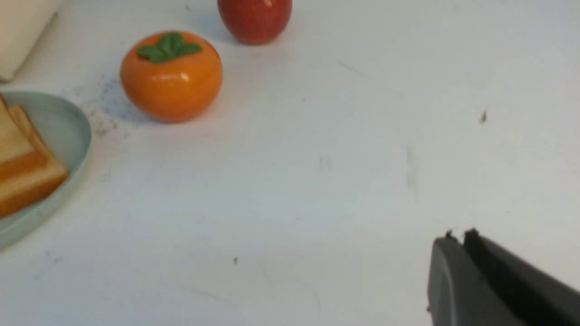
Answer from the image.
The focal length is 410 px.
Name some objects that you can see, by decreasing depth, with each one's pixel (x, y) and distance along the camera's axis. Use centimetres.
light blue plate: [64, 128]; 33.8 cm
orange persimmon: [172, 76]; 31.7 cm
bread slice: [18, 155]; 27.0 cm
bread slice: [17, 193]; 26.6 cm

